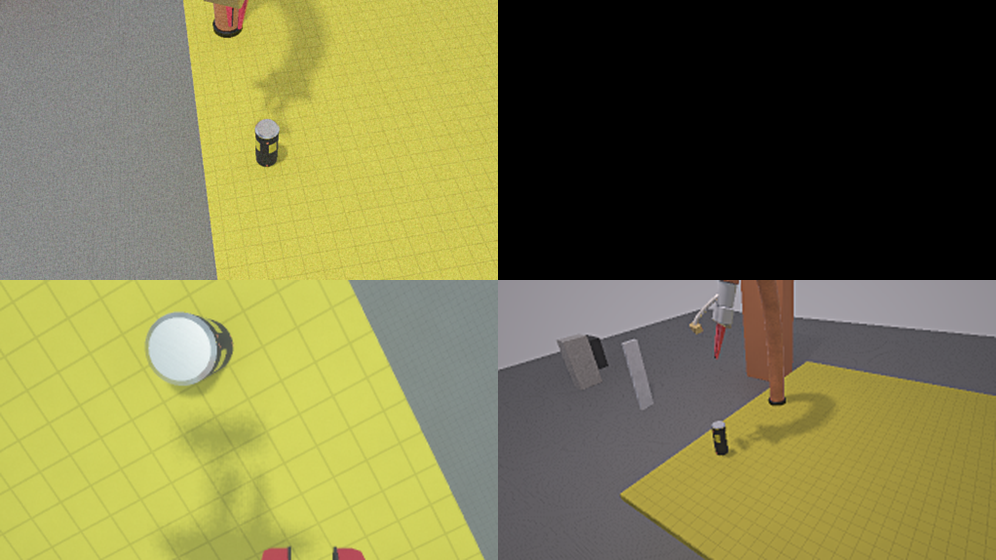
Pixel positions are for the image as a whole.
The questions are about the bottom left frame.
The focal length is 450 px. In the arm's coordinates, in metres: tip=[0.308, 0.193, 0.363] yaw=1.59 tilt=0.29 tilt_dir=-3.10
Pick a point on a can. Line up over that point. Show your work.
Can: at (187, 347)
Going straight down, the gripper lands at: (285, 391)
Gap right in the picture ≈ -0.074 m
Gap up in the picture ≈ 0.048 m
Picture right, in the arm's axes = (cos(yaw), sin(yaw)) = (cos(1.59), sin(1.59)) = (-0.019, 1.000)
Picture up, in the arm's axes = (-sin(yaw), cos(yaw)) = (-1.000, -0.019)
Move = gap right × picture right + gap up × picture up = -0.074 × (-0.019, 1.000) + 0.048 × (-1.000, -0.019) = (-0.047, -0.075) m
Target = tip + move = (0.308, 0.193) + (-0.047, -0.075) = (0.261, 0.118) m
Length of the move = √((-0.047)² + (-0.075)²) = 0.089 m
Already lined up (within 0.02 m)? 0.089 ≥ 0.02, so no
